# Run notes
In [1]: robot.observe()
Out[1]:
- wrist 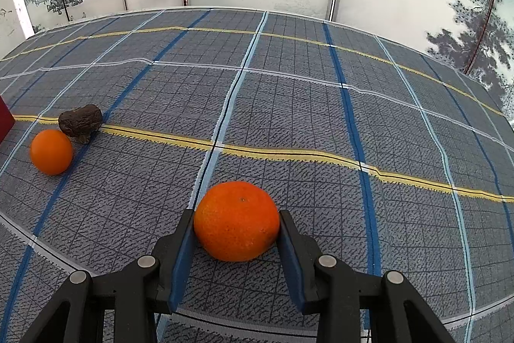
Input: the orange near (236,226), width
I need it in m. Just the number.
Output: 0.038
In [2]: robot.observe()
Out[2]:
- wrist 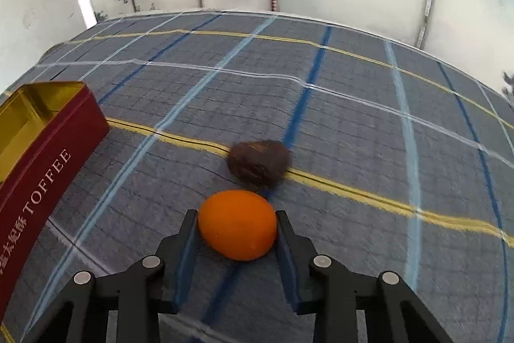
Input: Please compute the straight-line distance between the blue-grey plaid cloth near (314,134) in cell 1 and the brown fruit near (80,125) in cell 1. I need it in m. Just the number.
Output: 0.177
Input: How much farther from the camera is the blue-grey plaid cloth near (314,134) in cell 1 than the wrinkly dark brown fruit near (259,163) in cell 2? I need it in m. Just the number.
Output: 0.042
